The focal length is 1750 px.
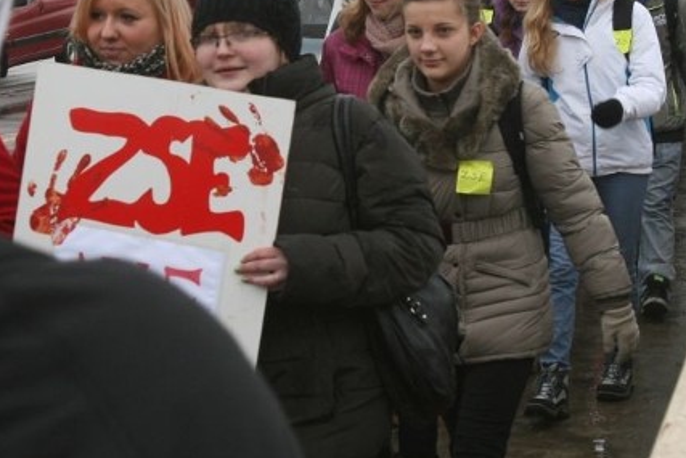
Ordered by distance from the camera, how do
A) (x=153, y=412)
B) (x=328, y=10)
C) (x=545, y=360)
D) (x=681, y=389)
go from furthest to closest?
(x=328, y=10) → (x=545, y=360) → (x=681, y=389) → (x=153, y=412)

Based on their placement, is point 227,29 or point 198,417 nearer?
point 198,417

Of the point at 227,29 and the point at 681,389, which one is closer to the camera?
the point at 681,389

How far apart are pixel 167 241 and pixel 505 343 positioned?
1.69m

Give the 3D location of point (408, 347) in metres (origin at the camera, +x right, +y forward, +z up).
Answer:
(0.14, 3.79, -0.26)

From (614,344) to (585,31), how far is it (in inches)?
90.6

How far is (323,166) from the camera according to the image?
3730 millimetres

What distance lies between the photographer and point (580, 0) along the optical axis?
701cm

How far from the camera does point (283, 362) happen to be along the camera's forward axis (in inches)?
146

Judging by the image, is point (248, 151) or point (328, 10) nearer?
point (248, 151)

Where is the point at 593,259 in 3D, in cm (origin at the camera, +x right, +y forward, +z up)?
(72, 509, -9)

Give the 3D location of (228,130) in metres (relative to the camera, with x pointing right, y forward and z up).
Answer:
(-0.23, 3.45, 0.19)

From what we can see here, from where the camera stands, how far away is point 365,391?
149 inches

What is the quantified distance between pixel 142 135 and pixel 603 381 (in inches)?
155

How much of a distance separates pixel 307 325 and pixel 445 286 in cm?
41

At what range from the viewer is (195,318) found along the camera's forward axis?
4.03 feet

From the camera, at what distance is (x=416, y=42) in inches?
199

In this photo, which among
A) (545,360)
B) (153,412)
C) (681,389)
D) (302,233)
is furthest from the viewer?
(545,360)

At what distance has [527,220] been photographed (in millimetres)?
5144

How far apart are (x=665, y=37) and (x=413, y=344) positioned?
4844 mm

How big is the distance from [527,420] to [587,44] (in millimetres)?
1512

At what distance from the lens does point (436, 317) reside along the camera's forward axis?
3.89 metres

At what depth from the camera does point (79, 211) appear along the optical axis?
3.37m
